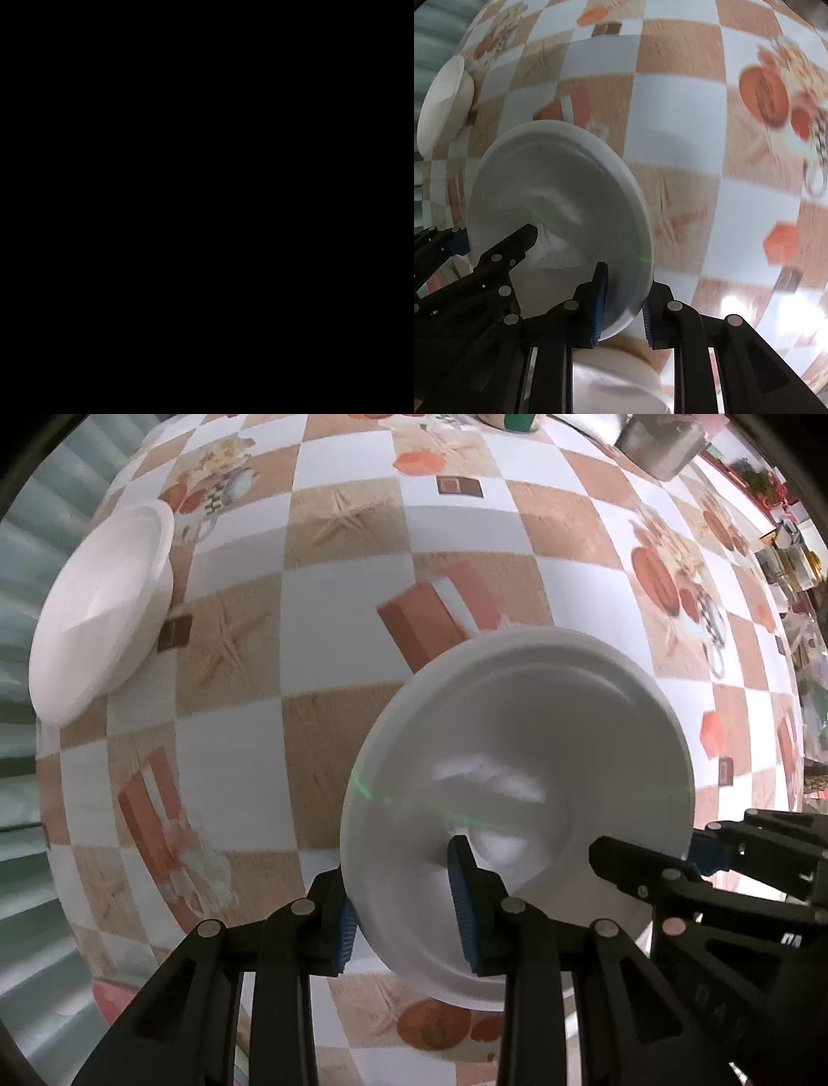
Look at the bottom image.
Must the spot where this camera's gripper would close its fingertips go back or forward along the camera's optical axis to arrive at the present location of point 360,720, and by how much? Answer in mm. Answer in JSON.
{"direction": "forward", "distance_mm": 32}

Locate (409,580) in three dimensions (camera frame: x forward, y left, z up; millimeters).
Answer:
(161, -2, 105)

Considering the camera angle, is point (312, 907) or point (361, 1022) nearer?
point (312, 907)

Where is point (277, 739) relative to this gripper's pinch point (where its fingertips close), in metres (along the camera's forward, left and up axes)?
(0.033, 0.070, 0.047)

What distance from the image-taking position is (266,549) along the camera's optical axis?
15.8 centimetres

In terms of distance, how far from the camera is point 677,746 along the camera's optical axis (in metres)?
0.101

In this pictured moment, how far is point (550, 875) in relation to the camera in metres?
0.135

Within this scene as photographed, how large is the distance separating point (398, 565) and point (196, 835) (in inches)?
8.09

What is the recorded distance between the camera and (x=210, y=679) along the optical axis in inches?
6.38

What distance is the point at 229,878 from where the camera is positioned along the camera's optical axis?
0.167 m

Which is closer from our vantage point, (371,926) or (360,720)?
(371,926)

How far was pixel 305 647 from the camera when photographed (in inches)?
6.35

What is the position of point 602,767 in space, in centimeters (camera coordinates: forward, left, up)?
(12.9, -9.2, -0.2)

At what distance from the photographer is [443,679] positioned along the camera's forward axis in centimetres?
9.7

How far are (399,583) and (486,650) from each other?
9.7 centimetres

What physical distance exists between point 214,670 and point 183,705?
0.032 metres

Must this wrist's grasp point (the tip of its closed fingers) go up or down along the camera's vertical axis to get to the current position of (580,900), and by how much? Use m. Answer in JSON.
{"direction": "down", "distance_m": 0.032}

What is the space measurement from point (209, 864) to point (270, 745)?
0.296 ft

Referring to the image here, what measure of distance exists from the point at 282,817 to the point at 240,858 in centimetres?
4.2

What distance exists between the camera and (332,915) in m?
0.080

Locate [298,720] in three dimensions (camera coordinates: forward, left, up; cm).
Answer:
(16.3, 5.8, 2.3)

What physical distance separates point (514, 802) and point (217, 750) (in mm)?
165

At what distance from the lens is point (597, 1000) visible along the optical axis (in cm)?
4.7

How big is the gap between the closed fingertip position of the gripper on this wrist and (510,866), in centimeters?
5.0

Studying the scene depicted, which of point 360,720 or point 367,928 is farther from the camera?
point 360,720
